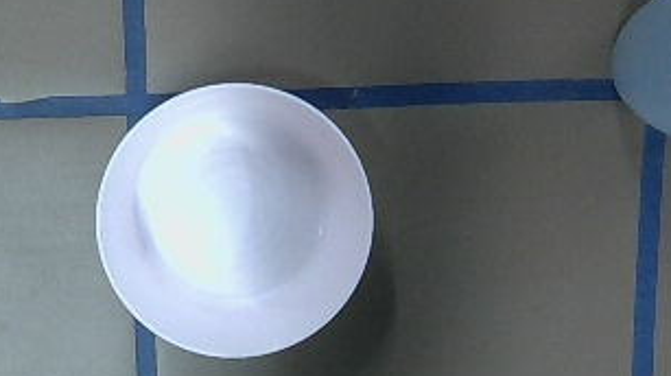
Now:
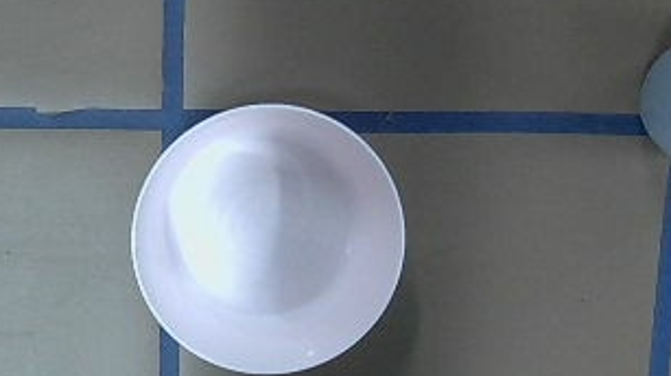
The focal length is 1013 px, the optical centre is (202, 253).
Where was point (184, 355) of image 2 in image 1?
[158, 341]
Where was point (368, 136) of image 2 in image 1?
[334, 113]
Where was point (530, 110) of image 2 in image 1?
[499, 79]
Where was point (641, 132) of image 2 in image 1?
[614, 96]
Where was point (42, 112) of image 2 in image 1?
[6, 102]
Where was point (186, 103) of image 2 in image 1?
[150, 87]
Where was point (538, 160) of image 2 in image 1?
[510, 130]
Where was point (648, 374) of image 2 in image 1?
[632, 344]
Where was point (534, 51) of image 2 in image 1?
[501, 19]
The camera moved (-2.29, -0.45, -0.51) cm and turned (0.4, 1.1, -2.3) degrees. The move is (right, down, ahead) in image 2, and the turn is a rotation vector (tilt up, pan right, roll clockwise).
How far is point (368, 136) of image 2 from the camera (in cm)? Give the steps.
Match in image 1: (334, 113)
Lens distortion: small
With the camera's turn undone = (334, 113) rotated by (-0.4, -1.1, 2.3) degrees = (320, 126)
Disparity in x = 320 − 368 = -48 px
Pixels from centre = 320 − 202 = 118 px
Depth = (focal length × move right − pixels from centre × move ahead) ÷ disparity = (1013 × (-2.29) − 118 × (-0.51)) ÷ (-48) = (-2319.77 − (-60.18)) ÷ (-48) = -2259.59 ÷ (-48) = 47.1 cm
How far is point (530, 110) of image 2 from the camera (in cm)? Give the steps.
Match in image 1: (499, 79)
Lens distortion: small
With the camera's turn undone = (499, 79) rotated by (-0.4, -1.1, 2.3) degrees = (484, 99)
Disparity in x = 484 − 530 = -46 px
Pixels from centre = 484 − 202 = 282 px
Depth = (focal length × move right − pixels from centre × move ahead) ÷ disparity = (1013 × (-2.29) − 282 × (-0.51)) ÷ (-46) = (-2319.77 − (-143.82)) ÷ (-46) = -2175.95 ÷ (-46) = 47.3 cm
